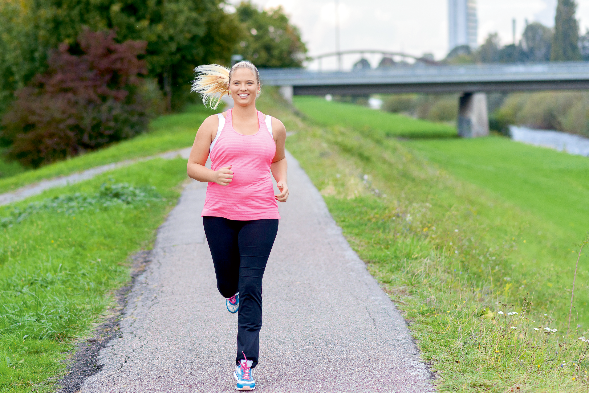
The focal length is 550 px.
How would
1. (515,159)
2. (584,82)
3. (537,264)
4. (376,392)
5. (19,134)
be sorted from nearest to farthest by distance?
(376,392), (537,264), (19,134), (515,159), (584,82)

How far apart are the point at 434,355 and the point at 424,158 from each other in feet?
82.7

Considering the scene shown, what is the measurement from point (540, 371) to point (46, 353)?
12.0ft

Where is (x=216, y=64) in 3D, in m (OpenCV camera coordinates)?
(-0.61, -1.03, 4.32)

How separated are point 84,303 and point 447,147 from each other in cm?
3854

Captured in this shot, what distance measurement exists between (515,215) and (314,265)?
11.5 meters

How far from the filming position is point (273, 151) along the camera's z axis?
369 cm

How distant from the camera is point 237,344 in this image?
146 inches

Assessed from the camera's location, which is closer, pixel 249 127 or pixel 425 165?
pixel 249 127

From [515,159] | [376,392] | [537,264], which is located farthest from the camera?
[515,159]

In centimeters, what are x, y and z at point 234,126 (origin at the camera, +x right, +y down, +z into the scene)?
(-40, -47, 366)

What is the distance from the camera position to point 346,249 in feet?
22.9

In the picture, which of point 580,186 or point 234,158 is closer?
point 234,158

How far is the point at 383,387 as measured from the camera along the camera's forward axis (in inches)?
140

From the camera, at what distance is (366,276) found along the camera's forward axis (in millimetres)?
5918

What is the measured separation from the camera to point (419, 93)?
47.5 meters

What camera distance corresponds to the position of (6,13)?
3294 cm

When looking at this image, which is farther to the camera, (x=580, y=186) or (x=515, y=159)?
(x=515, y=159)

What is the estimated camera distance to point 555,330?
13.8 ft

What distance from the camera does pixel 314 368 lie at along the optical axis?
392cm

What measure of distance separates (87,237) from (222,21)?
3182 cm

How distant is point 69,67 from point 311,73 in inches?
976

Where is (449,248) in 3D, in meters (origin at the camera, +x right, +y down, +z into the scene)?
(2.07, 0.70, 7.32)
